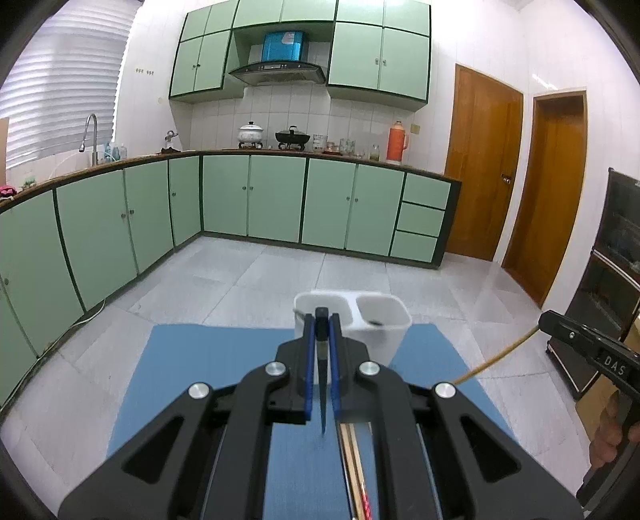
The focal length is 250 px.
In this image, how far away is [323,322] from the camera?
120 mm

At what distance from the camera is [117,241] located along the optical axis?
3.488 ft

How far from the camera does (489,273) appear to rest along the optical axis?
81.09 inches

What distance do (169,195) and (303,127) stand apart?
1.377m

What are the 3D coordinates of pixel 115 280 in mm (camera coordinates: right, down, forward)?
(-1221, 105, 1076)

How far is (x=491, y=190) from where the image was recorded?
2081mm

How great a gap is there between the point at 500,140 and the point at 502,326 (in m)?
1.908

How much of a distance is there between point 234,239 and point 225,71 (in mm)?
1574

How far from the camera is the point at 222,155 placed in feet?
5.830

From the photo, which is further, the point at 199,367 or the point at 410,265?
the point at 410,265

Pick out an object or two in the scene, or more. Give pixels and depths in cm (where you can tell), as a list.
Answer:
- black chopstick [322,404]
- blue mat [216,367]: 33.5 cm

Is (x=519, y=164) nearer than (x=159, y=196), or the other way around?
(x=159, y=196)

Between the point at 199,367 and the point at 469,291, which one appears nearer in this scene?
the point at 199,367

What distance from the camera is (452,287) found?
5.648 feet

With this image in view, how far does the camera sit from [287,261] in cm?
182.2

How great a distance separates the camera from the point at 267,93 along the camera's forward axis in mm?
1974

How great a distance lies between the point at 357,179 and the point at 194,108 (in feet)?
6.693

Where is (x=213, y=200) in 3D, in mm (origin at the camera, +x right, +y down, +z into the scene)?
(-947, -543, 1963)
